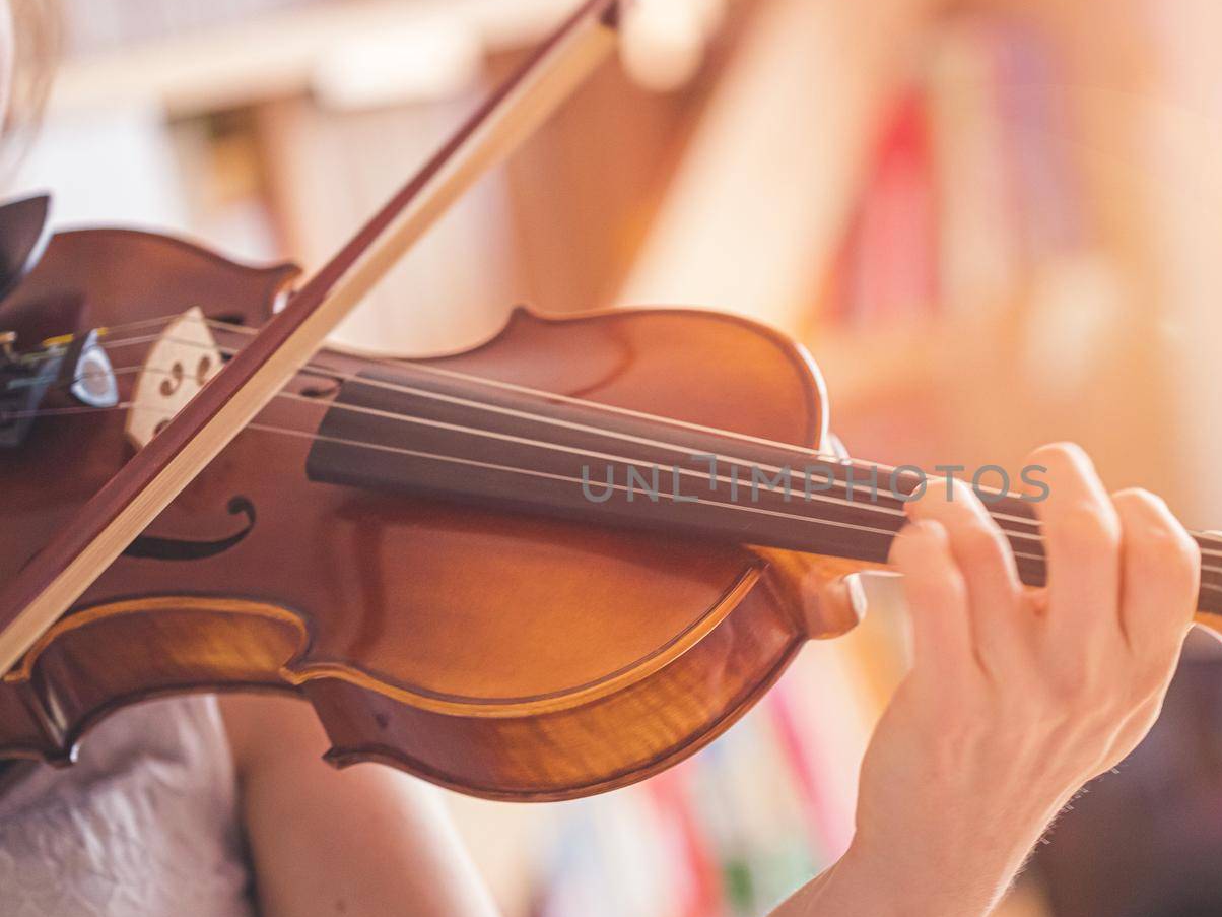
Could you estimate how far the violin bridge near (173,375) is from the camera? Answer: 62.6 centimeters
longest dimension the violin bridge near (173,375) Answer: 4.4 centimeters
